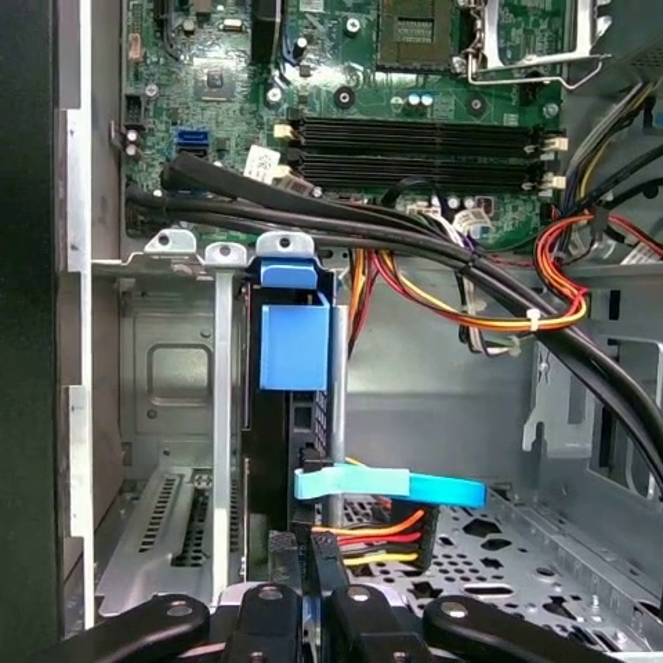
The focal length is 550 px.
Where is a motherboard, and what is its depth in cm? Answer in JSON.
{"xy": [351, 89], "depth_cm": 29.8}
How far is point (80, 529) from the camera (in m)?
0.157
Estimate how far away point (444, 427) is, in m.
0.336
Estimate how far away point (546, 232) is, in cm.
28.3
